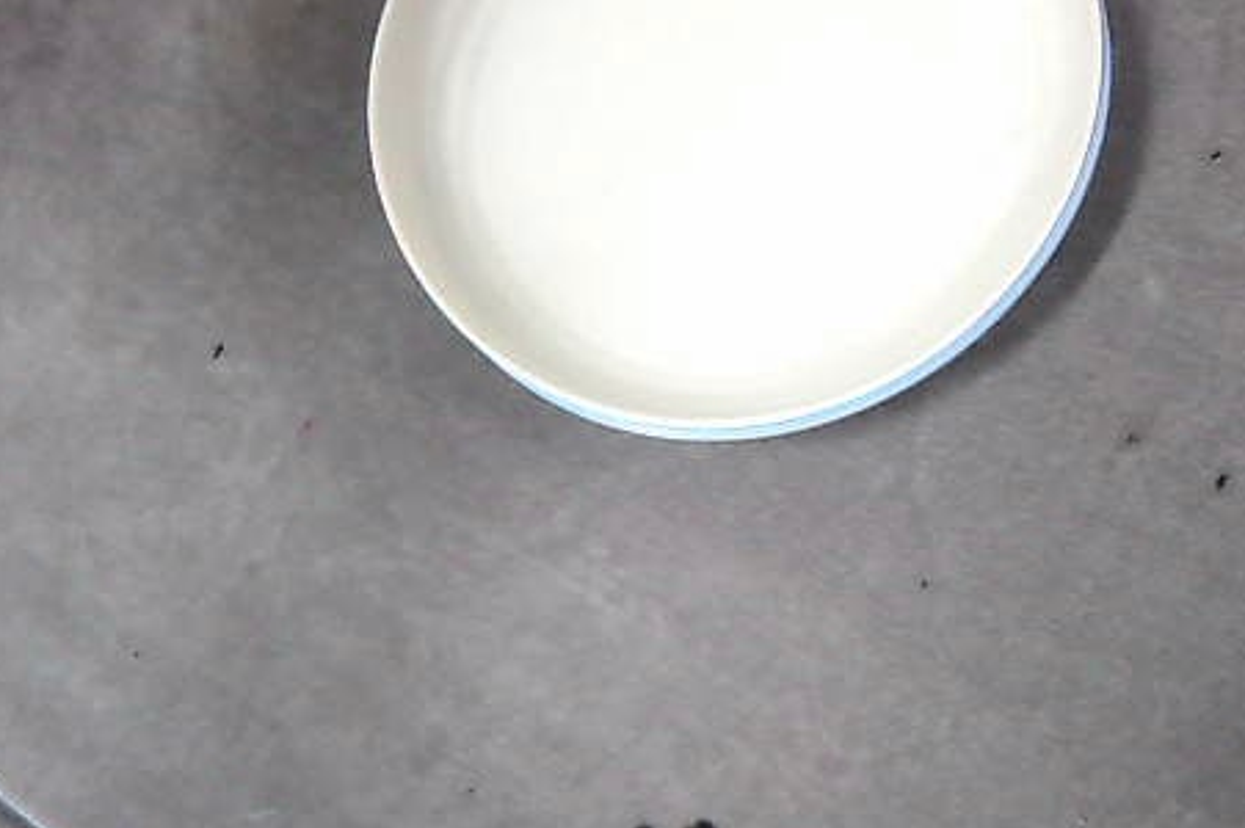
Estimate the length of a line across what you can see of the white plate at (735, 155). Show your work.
Physical span ~ 20.3 cm
Edge pixels: (376, 175), (1091, 175)
Span in the image = 1091 - 376 = 715 px
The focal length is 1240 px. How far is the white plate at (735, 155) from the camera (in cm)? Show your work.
Distance = focal length * physical span / span in the image = 1240 * 20.3 / 715 = 35.2 cm
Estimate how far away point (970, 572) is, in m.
0.328
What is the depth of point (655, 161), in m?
0.371
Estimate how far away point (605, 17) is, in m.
0.386
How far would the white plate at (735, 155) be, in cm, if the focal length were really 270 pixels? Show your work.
Distance = focal length * physical span / span in the image = 270 * 20.3 / 715 = 7.7 cm
